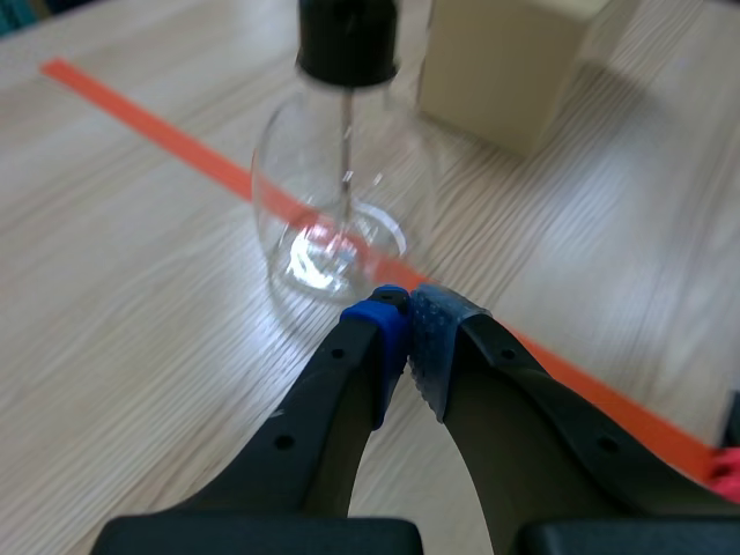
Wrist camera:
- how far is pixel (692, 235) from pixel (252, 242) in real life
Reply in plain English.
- I get 27.9cm.
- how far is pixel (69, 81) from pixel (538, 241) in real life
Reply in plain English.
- I get 37.5cm.
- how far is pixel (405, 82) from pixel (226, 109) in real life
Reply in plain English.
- I get 14.5cm.
